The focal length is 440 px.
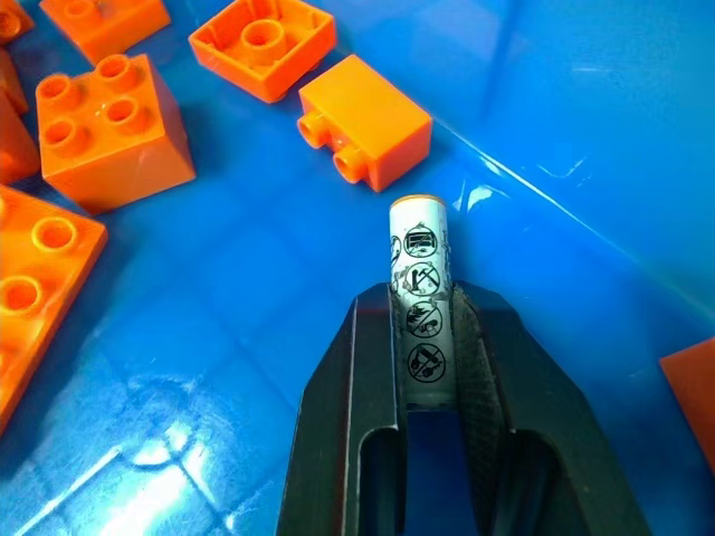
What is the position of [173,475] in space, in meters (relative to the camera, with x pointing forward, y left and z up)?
(0.095, 0.039, -0.045)

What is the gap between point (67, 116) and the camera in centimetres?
11.1

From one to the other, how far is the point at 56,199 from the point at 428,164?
0.337 feet

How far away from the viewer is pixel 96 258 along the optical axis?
0.368 feet

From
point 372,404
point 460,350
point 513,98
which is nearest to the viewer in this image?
point 372,404

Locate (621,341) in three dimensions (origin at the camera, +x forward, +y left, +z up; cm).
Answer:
(9.9, -6.1, -1.7)

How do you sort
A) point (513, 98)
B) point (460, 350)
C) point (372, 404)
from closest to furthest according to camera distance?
point (372, 404)
point (460, 350)
point (513, 98)

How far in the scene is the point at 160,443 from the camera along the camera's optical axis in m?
0.098

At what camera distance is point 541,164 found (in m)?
0.112

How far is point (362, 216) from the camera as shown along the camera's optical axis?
117mm

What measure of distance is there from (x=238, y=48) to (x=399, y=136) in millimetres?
62

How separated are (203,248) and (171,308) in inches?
0.69

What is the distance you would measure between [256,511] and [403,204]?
74mm

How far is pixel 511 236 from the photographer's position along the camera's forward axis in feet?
0.366

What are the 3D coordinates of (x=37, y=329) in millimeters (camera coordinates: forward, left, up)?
(98, 71, -14)

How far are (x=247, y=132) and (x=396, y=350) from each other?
0.089 meters

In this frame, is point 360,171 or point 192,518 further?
point 360,171

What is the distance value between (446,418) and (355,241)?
0.048 m

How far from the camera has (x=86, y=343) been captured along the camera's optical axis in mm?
106

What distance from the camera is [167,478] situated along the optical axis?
9.5 cm

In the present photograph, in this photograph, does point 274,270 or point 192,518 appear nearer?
point 192,518

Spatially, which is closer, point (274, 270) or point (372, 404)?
point (372, 404)

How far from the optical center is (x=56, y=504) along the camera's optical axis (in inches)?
3.66
